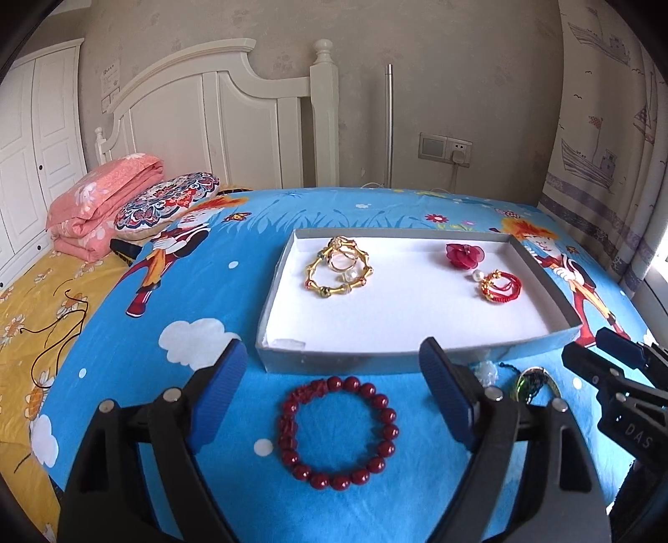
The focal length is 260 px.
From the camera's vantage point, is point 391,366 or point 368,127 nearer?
point 391,366

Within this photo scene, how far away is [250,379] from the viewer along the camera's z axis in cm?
17.4

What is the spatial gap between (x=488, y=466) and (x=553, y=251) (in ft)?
1.432

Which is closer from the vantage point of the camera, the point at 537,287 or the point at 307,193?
the point at 537,287

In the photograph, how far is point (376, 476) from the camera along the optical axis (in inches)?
4.58

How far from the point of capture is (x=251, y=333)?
210 mm

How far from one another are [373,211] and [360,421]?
328 mm

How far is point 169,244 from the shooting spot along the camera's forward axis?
33.2 centimetres

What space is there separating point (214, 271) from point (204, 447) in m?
0.205

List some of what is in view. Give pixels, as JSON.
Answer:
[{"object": "red bead bracelet", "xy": [337, 433]}]

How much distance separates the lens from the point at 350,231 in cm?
29.1

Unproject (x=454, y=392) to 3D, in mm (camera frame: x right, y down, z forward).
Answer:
(41, 39, 73)

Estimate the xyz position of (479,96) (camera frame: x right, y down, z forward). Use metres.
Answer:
(0.448, -0.546, 0.548)

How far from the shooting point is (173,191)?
0.593 m

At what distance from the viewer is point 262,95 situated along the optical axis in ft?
2.218

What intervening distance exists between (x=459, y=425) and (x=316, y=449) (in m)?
0.103

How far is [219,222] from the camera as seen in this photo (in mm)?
384

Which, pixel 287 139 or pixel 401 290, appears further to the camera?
pixel 287 139
